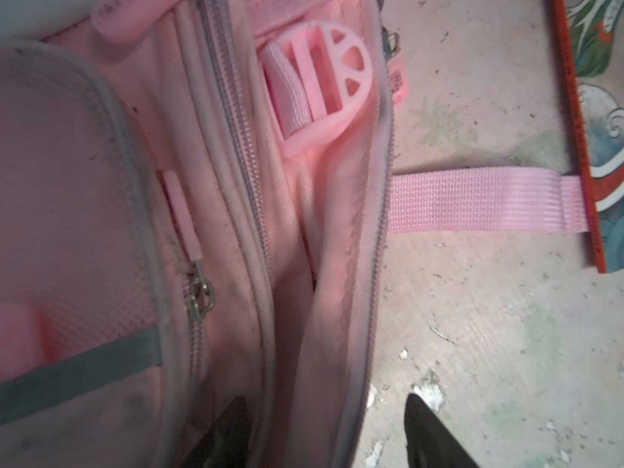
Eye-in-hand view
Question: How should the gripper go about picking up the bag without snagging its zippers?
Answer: Grasp a loose strap or a sturdy fold of fabric, keeping the fingertips clear of the zipper teeth and pulls.

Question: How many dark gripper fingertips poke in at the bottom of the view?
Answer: Two

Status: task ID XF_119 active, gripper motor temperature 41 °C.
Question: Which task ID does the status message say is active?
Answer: The active task ID is XF_119.

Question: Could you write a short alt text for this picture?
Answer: Close-up of a pink zippered bag lying on a worn, pale surface, with dark gripper fingertips at the bottom edge.

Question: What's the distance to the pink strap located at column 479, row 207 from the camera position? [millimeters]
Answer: 123 millimeters

